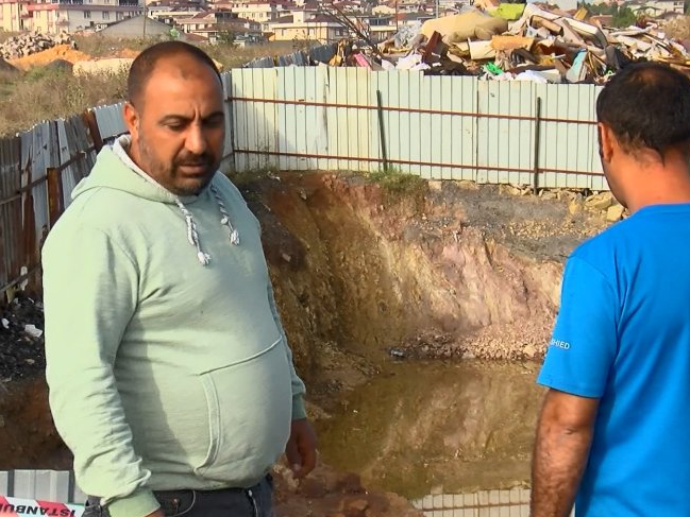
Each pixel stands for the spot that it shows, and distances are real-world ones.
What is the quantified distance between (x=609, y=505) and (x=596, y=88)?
12.1 m

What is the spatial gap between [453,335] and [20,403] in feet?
23.9

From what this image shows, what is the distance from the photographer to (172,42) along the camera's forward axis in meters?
2.68

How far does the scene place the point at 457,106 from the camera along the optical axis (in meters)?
14.3

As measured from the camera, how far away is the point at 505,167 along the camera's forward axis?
47.1ft

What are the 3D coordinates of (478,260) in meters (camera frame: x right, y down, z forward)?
(1.80, 0.03, 13.72)

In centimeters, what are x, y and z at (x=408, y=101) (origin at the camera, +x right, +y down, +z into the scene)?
(90, -222, 1445)

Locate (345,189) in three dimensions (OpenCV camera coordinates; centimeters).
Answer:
(0, -97, 1433)

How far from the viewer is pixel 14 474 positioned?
3.89m

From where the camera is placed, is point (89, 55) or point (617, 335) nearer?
point (617, 335)

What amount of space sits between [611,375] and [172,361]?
3.50ft

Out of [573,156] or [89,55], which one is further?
[89,55]

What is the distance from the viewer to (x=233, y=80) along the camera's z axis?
1469cm

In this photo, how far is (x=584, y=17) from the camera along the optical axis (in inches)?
780

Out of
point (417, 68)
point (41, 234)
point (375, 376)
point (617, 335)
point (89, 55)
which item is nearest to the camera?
point (617, 335)

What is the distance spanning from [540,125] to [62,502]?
11.2 m

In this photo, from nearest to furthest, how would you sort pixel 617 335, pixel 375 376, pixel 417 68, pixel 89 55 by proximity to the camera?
pixel 617 335
pixel 375 376
pixel 417 68
pixel 89 55

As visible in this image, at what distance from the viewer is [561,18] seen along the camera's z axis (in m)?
18.0

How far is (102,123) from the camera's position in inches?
399

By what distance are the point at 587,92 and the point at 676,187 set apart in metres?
11.8

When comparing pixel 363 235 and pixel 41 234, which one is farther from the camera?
pixel 363 235

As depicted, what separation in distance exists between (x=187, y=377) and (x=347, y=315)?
36.4ft

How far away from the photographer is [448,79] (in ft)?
46.6
